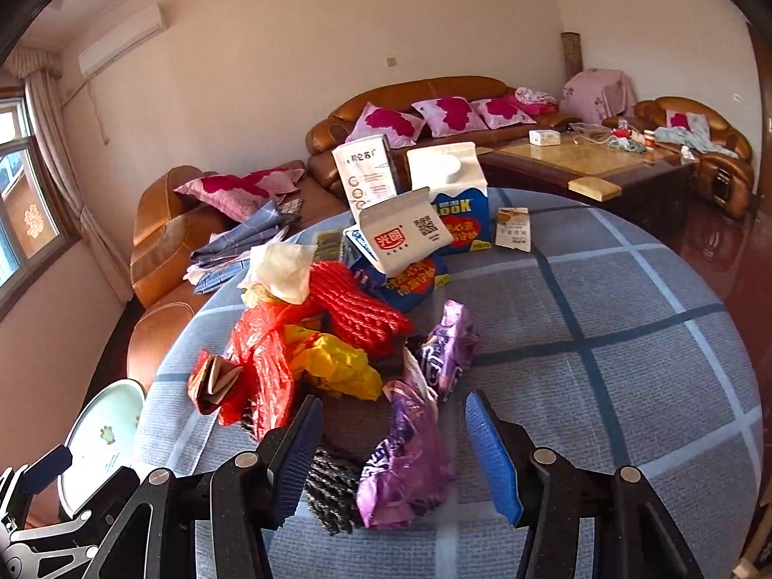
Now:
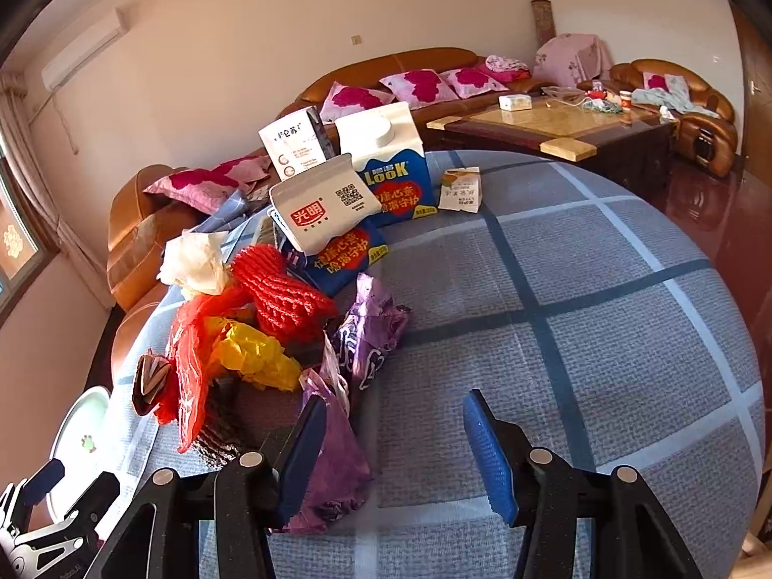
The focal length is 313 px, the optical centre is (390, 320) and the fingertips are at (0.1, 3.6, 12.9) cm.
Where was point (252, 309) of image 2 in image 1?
[322, 321]
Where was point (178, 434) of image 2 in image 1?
[245, 436]
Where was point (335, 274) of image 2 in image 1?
[404, 296]
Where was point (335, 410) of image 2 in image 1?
[427, 418]
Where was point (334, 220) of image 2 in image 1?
[413, 247]
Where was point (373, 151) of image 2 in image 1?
[442, 186]
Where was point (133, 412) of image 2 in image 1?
[180, 410]
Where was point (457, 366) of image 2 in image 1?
[521, 385]
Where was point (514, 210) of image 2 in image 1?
[561, 252]
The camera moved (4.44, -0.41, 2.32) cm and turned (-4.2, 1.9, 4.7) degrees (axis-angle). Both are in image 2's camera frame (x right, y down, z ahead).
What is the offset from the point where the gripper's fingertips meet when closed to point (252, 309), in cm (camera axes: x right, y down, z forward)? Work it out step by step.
Match in image 1: (322, 321)
Lens distortion: too large to triangulate
Estimated depth ≈ 21.4 cm
Right of the camera ≈ -10.2 cm
Down from the camera ≈ -0.8 cm
Offset = (right, down, depth) - fingertips = (-10.2, -0.8, 21.4) - (0.1, 3.6, 12.9) = (-10.3, -4.4, 8.5) cm
Is that point where the fingertips would close? no
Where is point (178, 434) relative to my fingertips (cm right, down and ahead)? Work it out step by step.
Match in image 1: (245, 436)
Lens distortion: too large to triangulate
Estimated depth ≈ 18.6 cm
Right of the camera ≈ -16.1 cm
Down from the camera ≈ 8.6 cm
Offset = (right, down, depth) - fingertips = (-16.1, 8.6, 18.6) - (0.1, 3.6, 12.9) = (-16.2, 5.0, 5.7) cm
Is that point where the fingertips would close? no
